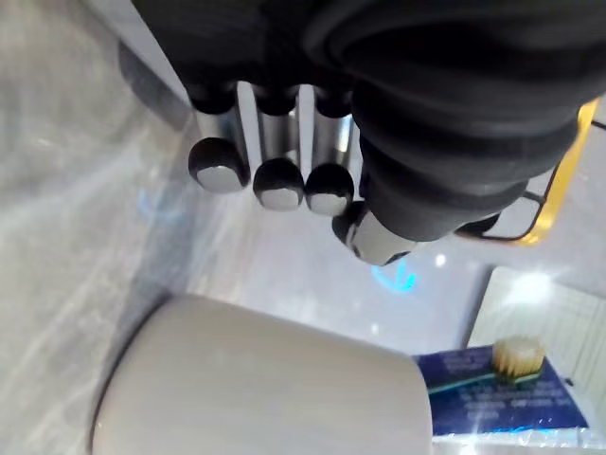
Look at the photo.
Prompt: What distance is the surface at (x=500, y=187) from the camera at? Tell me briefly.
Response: Maybe 6.1 centimeters.

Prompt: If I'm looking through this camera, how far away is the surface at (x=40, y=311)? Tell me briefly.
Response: Around 6.7 centimeters.

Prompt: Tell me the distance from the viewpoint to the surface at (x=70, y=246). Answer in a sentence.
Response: Its depth is about 7.2 centimeters.

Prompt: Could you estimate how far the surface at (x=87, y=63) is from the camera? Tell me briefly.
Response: Close to 6.4 centimeters.

